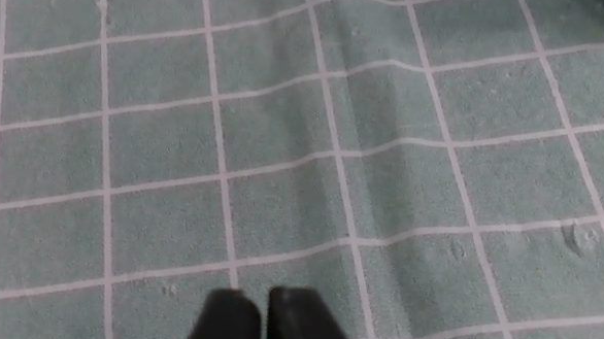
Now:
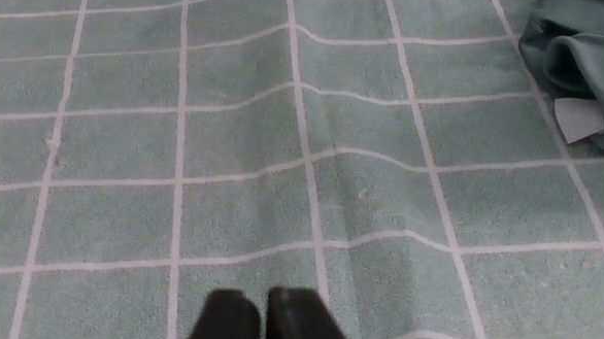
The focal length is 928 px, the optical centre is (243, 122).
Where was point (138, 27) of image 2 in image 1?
out of view
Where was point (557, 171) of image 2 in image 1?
out of view
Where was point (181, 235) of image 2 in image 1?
[217, 75]
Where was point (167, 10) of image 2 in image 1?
out of view
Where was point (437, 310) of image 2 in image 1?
[414, 121]
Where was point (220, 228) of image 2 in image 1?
[246, 67]
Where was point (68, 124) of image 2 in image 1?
out of view
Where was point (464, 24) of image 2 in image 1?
out of view
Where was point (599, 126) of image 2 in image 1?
out of view
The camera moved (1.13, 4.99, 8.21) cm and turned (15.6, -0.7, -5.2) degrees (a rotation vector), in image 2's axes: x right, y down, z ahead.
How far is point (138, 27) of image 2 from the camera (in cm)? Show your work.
In image 1: out of view, so can't triangulate
Depth ≈ 40.8 cm
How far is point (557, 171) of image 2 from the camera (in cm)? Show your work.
In image 1: out of view, so can't triangulate
Depth ≈ 32.6 cm
